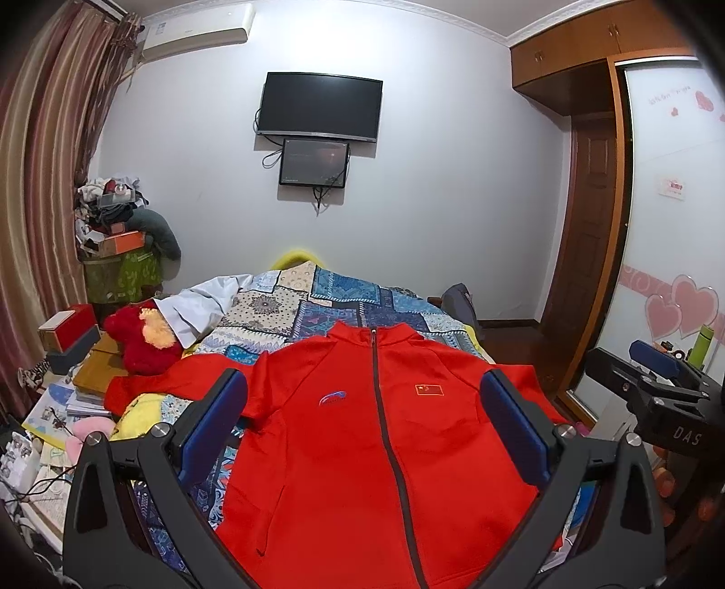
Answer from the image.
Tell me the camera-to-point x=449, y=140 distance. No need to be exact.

approximately 1.7 metres

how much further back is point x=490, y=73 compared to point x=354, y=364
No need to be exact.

approximately 0.9 metres

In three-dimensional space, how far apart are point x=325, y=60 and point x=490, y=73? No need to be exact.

approximately 1.3 metres

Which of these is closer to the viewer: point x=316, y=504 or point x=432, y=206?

point x=316, y=504

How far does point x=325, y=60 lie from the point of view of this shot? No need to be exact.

approximately 1.4 metres

